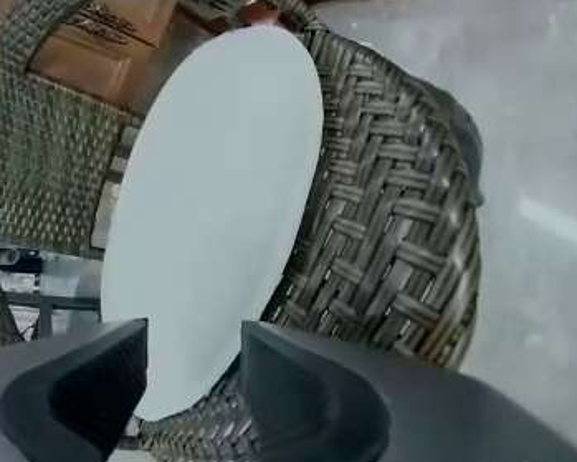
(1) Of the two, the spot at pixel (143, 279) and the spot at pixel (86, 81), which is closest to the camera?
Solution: The spot at pixel (143, 279)
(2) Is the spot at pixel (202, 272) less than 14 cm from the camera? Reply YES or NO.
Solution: NO
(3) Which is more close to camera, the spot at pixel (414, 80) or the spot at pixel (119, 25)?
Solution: The spot at pixel (414, 80)
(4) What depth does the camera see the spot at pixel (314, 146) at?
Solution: About 13.3 cm
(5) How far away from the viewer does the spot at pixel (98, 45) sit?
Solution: About 27.7 cm
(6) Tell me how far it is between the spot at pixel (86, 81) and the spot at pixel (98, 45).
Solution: About 7.2 cm
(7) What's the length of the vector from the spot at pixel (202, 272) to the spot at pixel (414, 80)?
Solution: About 17.8 cm
